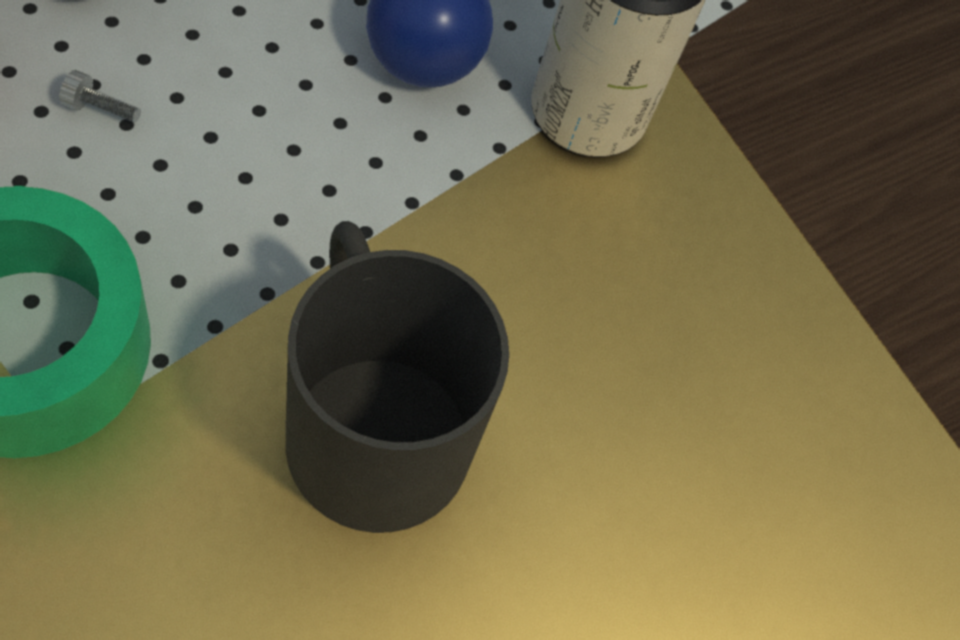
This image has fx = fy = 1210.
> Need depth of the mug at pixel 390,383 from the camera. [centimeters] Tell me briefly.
Around 57.1 centimetres.
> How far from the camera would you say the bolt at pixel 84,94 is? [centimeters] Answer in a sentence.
That's 60.9 centimetres.
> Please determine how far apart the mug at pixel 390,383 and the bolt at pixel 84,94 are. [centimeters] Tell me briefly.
approx 21.6 centimetres
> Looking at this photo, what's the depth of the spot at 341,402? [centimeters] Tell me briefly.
Somewhere near 56.3 centimetres.
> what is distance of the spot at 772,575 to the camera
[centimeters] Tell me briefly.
Somewhere near 56.1 centimetres.
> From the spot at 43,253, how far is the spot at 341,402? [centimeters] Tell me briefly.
Estimated: 15.3 centimetres.
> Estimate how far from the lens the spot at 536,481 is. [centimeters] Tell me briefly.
Close to 56.4 centimetres.
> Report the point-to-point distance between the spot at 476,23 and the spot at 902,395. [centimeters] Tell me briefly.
Best guess: 28.8 centimetres.
